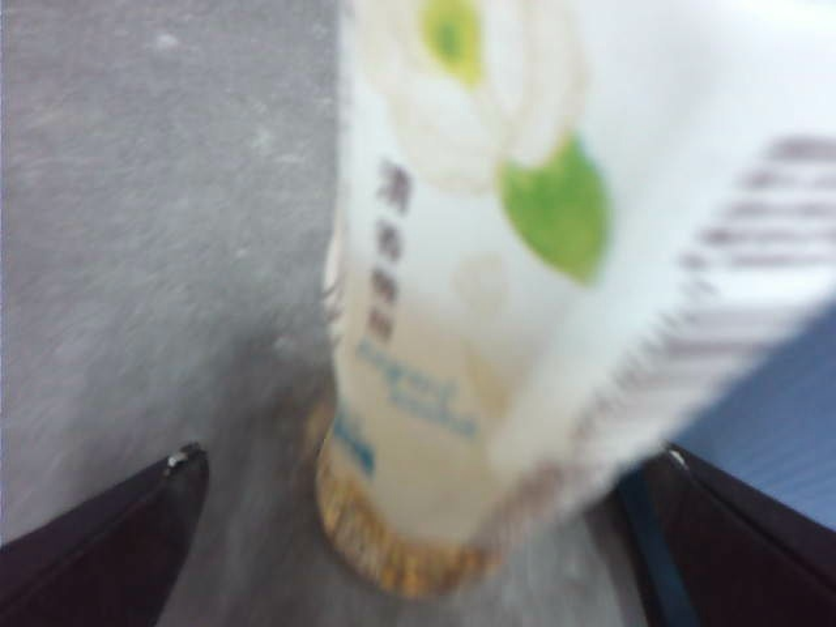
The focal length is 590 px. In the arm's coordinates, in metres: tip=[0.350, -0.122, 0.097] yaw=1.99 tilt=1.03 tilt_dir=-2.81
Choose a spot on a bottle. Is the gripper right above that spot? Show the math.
Bottle: pixel (524, 301)
Spot straight below the gripper: (400, 560)
Gap right in the image ≈ 0.002 m
Gap up in the image ≈ -0.011 m (measured parallel to the ground, though from here the point appears above the landing spot)
Image right, in the arm's axes = (cos(yaw), sin(yaw)) = (cos(1.99), sin(1.99)) = (-0.407, 0.913)
Image up, in the arm's axes = (-sin(yaw), cos(yaw)) = (-0.913, -0.407)
Move = gap right · image right + gap up · image up = 0.002 · (-0.407, 0.913) + (-0.011) · (-0.913, -0.407) = (0.009, 0.006) m
Target = tip + move = (0.350, -0.122) + (0.009, 0.006) = (0.359, -0.116) m
Distance to move = √(0.009² + 0.006²) = 0.011 m
Lined up (within 0.02 m)? 0.011 < 0.02, so yes
